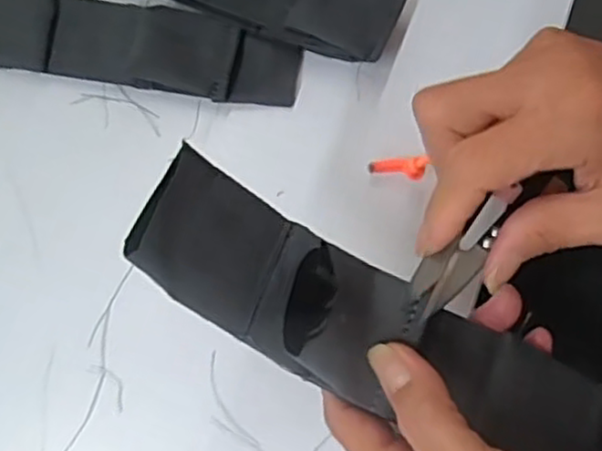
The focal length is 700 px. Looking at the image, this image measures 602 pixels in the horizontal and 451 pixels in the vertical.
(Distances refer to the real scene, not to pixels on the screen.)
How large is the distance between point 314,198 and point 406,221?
0.159 feet

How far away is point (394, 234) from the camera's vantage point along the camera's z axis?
0.357 metres

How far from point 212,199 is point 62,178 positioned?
6.63 inches

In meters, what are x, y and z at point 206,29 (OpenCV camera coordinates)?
(-0.049, -0.103, 0.362)

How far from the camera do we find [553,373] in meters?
0.274

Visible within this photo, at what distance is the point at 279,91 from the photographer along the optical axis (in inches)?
14.55

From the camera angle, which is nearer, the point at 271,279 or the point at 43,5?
the point at 271,279

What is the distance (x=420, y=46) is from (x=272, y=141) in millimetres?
100

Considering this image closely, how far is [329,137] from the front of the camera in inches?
14.37

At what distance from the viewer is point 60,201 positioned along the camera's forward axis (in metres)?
0.366

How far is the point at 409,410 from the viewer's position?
0.231 m

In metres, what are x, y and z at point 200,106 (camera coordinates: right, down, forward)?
(-0.053, -0.064, 0.369)

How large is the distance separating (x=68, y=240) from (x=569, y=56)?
0.838 ft

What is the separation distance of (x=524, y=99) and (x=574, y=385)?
4.85 inches

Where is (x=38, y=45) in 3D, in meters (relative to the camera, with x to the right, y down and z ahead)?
(-0.139, -0.096, 0.367)

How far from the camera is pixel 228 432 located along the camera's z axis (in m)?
0.347

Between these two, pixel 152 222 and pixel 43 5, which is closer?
pixel 152 222

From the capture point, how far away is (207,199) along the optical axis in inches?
9.03

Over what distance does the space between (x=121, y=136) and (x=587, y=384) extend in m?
0.252

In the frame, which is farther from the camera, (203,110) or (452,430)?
(203,110)

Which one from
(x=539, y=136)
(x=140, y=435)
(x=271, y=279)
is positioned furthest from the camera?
(x=140, y=435)

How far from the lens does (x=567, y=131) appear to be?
0.209 m

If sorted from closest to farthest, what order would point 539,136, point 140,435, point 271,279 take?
point 539,136, point 271,279, point 140,435
